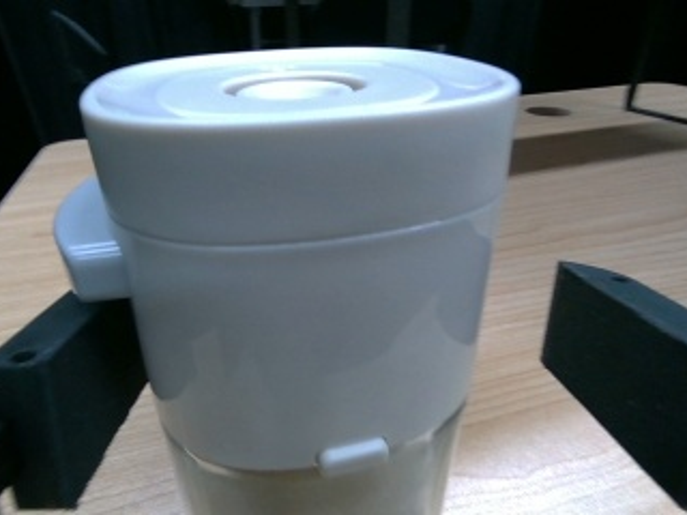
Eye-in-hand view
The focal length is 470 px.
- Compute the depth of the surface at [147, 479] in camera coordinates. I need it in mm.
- 169 mm.
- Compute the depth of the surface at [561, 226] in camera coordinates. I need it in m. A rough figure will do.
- 0.36 m.
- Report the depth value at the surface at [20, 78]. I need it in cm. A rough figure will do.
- Roughly 97 cm from the viewpoint.
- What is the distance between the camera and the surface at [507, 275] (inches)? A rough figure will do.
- 12 in or so.
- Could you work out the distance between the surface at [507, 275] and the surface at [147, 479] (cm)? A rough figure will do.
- I get 23 cm.
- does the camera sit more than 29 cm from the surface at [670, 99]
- Yes
